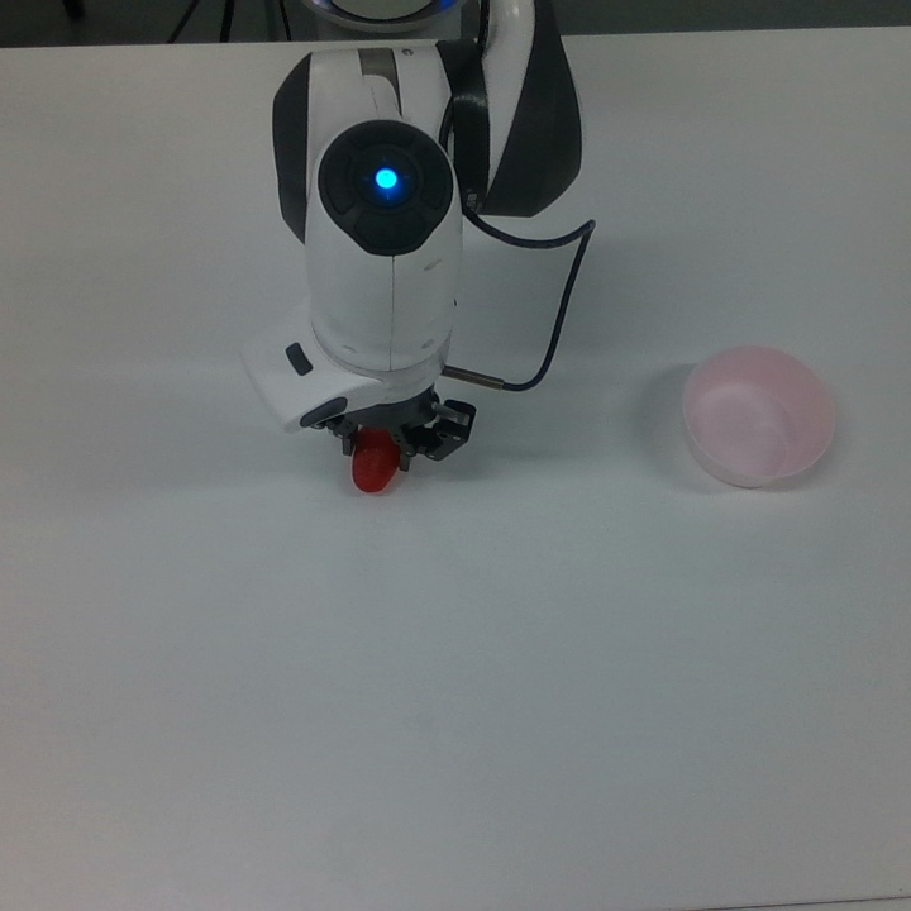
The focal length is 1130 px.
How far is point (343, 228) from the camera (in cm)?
56.0
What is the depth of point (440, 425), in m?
0.81
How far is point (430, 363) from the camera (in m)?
0.69
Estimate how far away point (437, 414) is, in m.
0.80
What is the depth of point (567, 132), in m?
0.64
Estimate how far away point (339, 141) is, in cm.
56.7
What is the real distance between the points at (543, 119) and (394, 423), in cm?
22.7
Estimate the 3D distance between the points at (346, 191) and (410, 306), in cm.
7.3
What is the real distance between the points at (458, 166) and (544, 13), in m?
0.10
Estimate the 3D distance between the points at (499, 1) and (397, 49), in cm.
6.5
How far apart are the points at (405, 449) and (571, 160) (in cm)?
27.6
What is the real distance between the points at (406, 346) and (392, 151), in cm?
12.3
